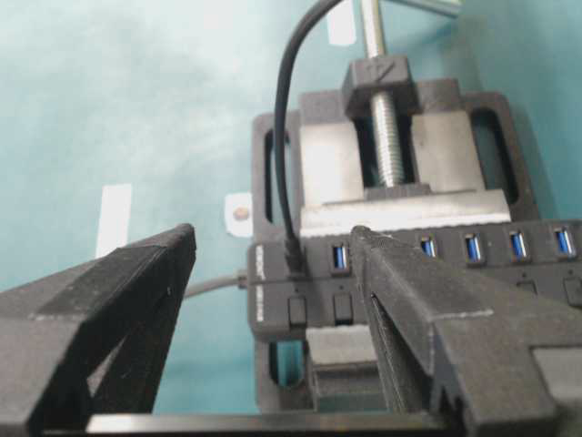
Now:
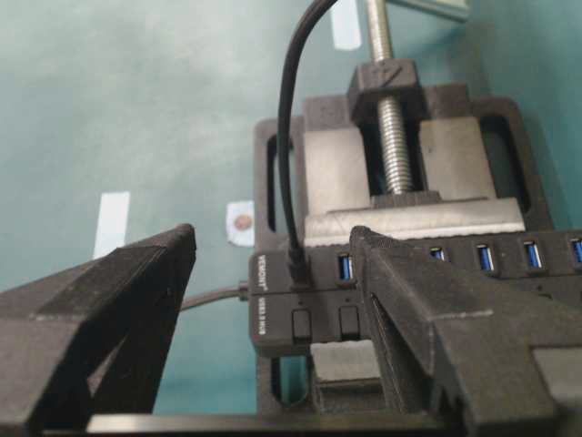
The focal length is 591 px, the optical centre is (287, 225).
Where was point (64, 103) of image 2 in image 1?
[66, 98]
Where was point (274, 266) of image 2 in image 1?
[271, 256]
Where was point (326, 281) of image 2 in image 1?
[320, 270]
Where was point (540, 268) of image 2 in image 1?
[525, 256]
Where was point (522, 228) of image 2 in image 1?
[508, 218]
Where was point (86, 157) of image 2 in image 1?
[89, 151]
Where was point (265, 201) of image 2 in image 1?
[263, 193]
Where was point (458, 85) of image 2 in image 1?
[450, 80]
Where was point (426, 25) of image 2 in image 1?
[419, 20]
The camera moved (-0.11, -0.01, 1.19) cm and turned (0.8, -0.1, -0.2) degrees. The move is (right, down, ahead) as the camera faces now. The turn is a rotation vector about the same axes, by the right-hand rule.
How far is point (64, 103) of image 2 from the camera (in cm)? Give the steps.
In image 1: (66, 98)
Lens distortion: small
With the camera's turn undone = (66, 98) rotated by (-0.8, 0.1, 0.2) degrees = (68, 106)
Shift in x = 68 - 64 = 4 px, too small to triangulate
Depth ≈ 40.4 cm
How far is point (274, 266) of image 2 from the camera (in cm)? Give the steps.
In image 1: (271, 256)
Lens distortion: small
With the camera's turn undone = (271, 256) rotated by (-0.8, 0.1, 0.2) degrees = (272, 264)
Shift in x = 272 - 274 = -2 px, too small to triangulate
Depth ≈ 26.7 cm
